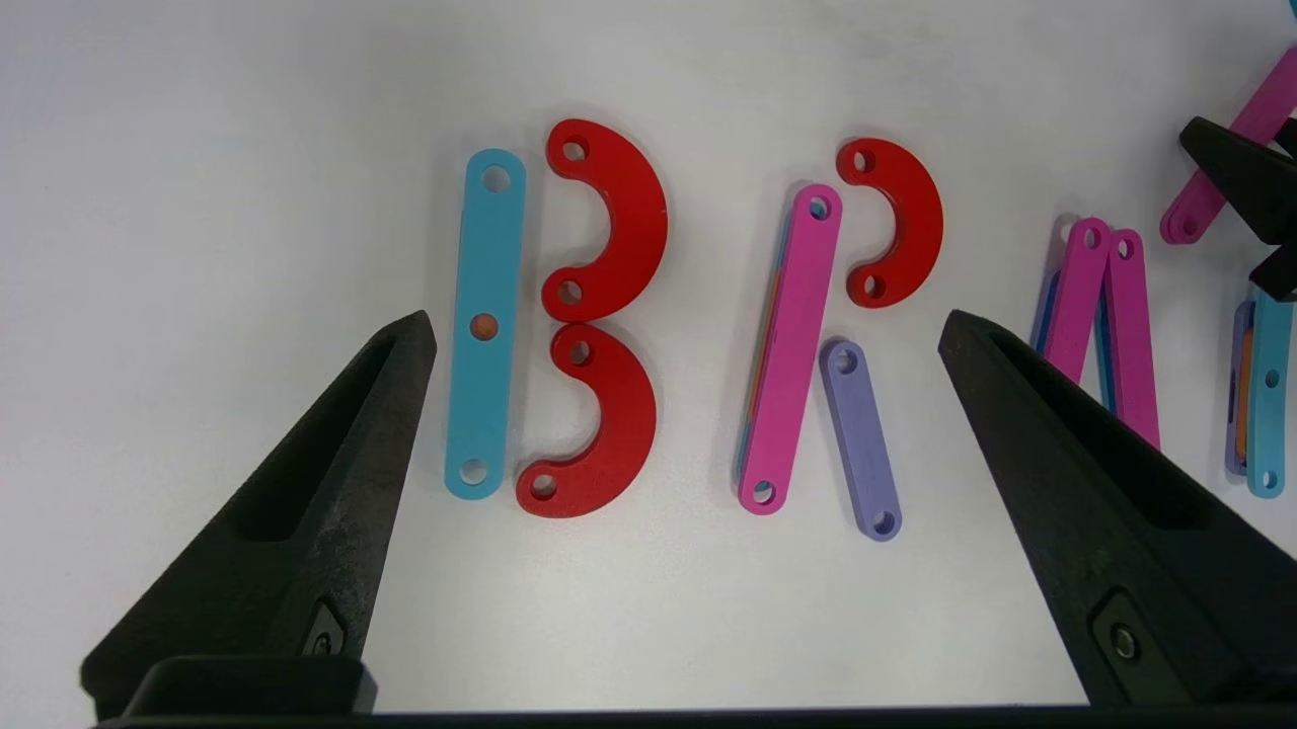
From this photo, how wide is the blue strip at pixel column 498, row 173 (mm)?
Maybe 20 millimetres.
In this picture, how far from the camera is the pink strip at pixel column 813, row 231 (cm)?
It's about 25.4 centimetres away.
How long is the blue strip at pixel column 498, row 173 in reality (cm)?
11.9 centimetres, roughly.
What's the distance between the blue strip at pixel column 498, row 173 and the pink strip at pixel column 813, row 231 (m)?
I get 0.121 metres.
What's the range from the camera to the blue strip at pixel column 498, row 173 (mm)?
Approximately 226 millimetres.
